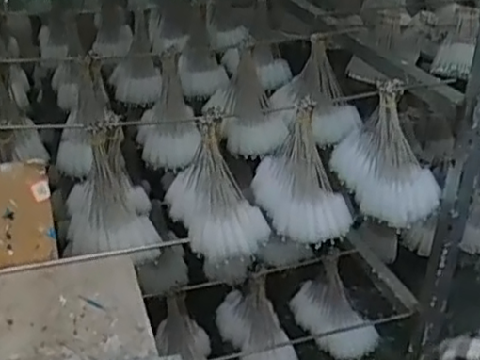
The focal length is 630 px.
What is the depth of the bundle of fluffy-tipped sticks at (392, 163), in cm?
101.3
